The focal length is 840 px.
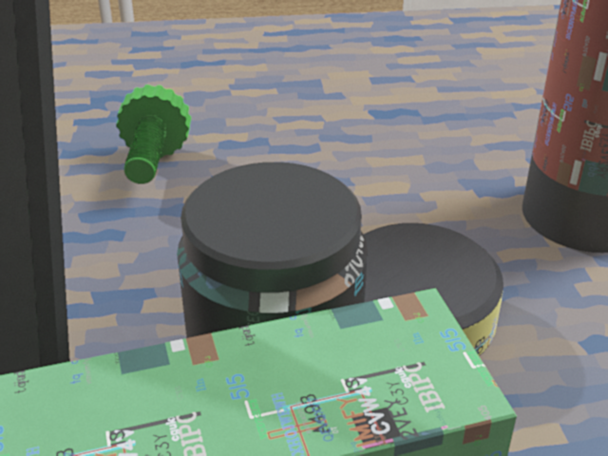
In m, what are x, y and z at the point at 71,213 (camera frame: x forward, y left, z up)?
(0.521, 0.143, 0.009)

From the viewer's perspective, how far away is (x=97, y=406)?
266mm

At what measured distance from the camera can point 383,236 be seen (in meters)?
0.445

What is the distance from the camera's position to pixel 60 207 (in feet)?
1.085

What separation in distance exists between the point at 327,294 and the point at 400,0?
8.486 feet

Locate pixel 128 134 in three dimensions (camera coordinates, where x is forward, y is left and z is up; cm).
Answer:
(56.1, 11.6, 6.2)

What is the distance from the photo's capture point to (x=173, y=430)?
0.847ft

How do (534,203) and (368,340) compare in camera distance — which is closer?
(368,340)

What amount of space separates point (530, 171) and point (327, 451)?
300mm

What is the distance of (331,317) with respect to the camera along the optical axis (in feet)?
0.979

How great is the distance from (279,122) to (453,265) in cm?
22.8

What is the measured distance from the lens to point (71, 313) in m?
0.449

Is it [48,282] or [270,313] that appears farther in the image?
[48,282]

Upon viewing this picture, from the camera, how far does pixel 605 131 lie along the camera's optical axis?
44.5 cm

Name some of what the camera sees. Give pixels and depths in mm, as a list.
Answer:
- bolt (151, 129): 538 mm

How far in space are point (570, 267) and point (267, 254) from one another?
0.240 m

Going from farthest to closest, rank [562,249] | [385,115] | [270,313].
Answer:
1. [385,115]
2. [562,249]
3. [270,313]

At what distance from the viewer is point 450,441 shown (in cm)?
26.1
